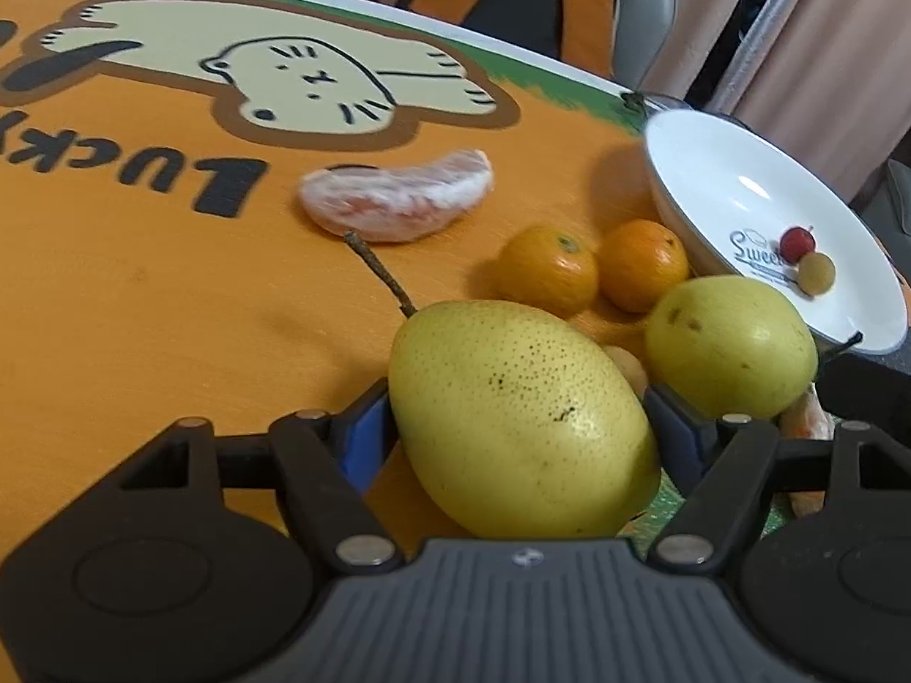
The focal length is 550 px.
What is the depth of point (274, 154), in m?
0.232
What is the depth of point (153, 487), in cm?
7.2
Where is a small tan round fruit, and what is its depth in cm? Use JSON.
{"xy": [816, 272], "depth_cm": 29.9}
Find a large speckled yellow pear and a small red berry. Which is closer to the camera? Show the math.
Large speckled yellow pear: at (519, 417), depth: about 11.1 cm
Small red berry: at (796, 242), depth: about 32.0 cm
Depths: 11.1 < 32.0
Answer: large speckled yellow pear
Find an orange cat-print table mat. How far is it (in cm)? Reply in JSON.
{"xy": [127, 300], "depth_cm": 15.3}
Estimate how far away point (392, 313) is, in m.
0.196
